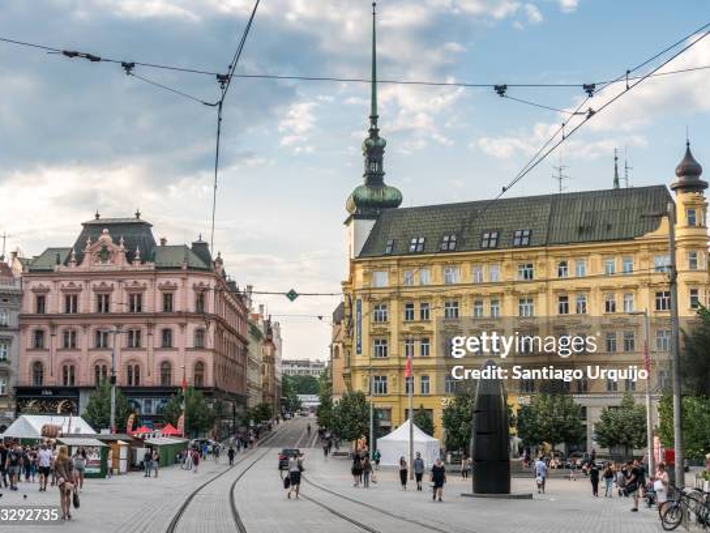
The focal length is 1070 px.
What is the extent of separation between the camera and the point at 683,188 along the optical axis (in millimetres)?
74494

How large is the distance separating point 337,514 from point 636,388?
49667mm

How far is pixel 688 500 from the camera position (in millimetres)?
25744

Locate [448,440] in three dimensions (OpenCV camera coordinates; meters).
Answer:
(6.25, 11.66, 71.45)

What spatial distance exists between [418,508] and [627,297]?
50.1 metres

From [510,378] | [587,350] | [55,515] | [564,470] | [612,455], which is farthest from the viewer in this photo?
[612,455]

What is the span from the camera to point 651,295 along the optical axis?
253 ft

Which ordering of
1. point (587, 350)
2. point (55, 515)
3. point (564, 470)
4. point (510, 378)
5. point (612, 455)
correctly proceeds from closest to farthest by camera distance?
point (55, 515) < point (510, 378) < point (587, 350) < point (564, 470) < point (612, 455)

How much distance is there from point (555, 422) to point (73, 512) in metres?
47.6

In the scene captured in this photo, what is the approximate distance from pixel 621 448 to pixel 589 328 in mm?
8643

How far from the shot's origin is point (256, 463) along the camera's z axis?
70.5 meters

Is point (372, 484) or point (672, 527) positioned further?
point (372, 484)

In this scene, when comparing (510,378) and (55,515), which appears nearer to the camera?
(55,515)

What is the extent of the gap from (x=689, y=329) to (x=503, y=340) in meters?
8.51

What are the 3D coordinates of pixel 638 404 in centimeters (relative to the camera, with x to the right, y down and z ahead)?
(1900, 922, 7134)

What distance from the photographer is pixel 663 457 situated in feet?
145

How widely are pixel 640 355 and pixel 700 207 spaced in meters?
15.6

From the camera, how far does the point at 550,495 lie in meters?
41.3

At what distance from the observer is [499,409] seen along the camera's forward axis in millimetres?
36990

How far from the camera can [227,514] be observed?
2840cm

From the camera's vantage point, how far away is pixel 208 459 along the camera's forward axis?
7916 centimetres

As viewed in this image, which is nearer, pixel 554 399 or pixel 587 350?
pixel 587 350

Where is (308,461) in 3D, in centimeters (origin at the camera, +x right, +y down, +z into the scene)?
(-320, 1350, 7391)
